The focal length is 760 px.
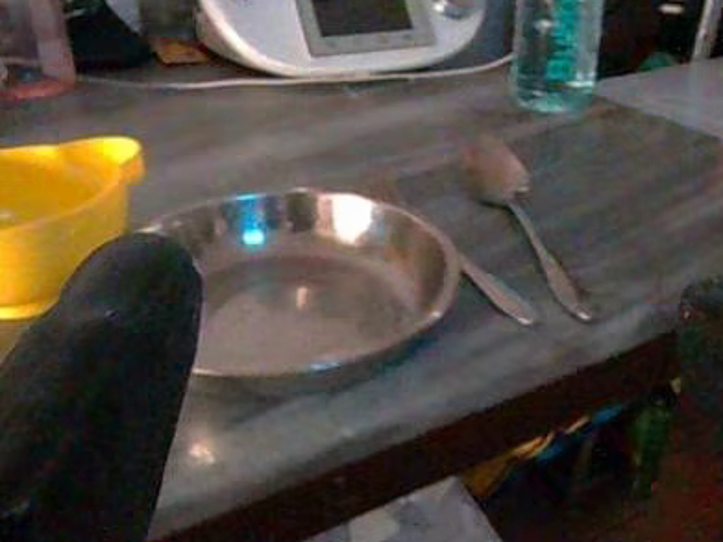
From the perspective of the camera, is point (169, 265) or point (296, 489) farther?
point (296, 489)

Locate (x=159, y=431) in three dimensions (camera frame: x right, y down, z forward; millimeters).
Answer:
(-23, 19, 88)

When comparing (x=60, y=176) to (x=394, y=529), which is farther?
(x=394, y=529)

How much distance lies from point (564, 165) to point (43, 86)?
45.8cm

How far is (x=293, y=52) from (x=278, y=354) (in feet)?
1.28

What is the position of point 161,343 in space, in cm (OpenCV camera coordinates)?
(-2.3, 0.8, 8.6)

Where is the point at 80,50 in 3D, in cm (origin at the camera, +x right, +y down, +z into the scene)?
(-26.6, -21.0, 70.9)

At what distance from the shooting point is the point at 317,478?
282 millimetres

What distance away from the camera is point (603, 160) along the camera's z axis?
1.662 ft

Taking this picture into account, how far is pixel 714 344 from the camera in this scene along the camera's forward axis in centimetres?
9.1

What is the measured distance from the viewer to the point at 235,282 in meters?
0.37

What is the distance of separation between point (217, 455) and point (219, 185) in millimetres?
236

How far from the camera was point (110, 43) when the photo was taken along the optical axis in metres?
0.72

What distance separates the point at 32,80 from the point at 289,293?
0.43 m

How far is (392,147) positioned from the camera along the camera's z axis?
0.54 metres

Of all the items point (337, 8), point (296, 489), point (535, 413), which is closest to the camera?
point (296, 489)

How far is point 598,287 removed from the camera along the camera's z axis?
1.187 feet

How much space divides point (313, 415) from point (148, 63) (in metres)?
0.57

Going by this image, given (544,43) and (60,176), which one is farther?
(544,43)

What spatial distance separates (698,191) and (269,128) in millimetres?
313

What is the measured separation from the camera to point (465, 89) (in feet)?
2.18

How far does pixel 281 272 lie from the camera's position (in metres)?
0.37

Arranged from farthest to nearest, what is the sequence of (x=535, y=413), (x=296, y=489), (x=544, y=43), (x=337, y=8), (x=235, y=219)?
(x=337, y=8) > (x=544, y=43) > (x=235, y=219) > (x=535, y=413) > (x=296, y=489)
